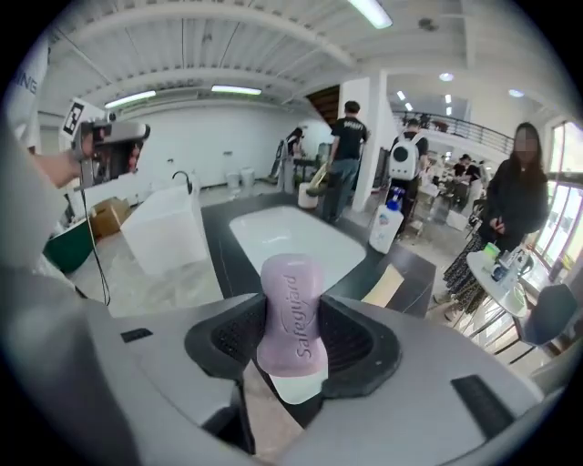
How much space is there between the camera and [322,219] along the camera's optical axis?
0.52 m

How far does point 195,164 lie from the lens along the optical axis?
3491mm

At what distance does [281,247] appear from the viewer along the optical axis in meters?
0.38

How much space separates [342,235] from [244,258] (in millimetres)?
299

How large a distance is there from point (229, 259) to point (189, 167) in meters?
4.77

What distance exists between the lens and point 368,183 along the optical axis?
223.8cm

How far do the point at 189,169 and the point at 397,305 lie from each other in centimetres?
511.4

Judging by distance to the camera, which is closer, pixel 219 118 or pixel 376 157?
pixel 376 157

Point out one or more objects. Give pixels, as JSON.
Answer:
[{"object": "purple soap bar", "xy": [291, 305]}]

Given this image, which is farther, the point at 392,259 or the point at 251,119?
the point at 251,119

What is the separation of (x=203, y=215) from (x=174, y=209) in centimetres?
95.6

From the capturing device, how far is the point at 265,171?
16.027 ft

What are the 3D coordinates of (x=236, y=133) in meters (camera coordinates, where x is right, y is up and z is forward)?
(-1.828, 3.072, 3.704)

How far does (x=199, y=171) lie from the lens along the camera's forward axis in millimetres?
3650

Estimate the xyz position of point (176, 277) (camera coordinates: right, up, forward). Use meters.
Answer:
(-1.160, -0.477, 1.079)

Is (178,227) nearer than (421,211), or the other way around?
(178,227)

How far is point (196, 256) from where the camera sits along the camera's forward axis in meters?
1.27

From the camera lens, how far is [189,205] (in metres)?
1.13
